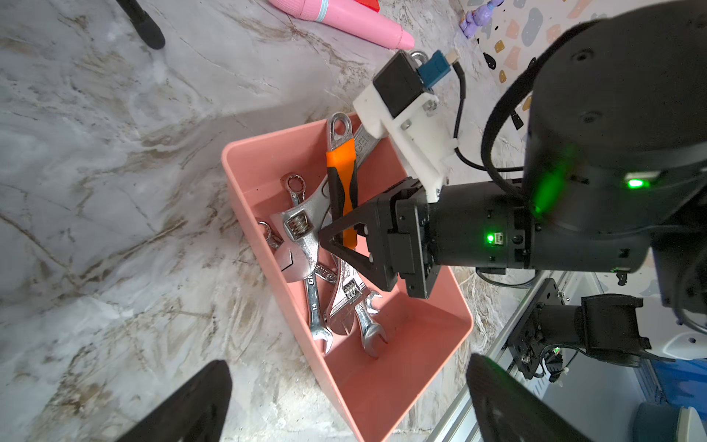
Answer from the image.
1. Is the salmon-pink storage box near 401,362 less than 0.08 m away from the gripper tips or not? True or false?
False.
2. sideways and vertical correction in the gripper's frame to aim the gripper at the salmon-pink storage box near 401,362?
Right: 0.051 m, then down: 0.137 m.
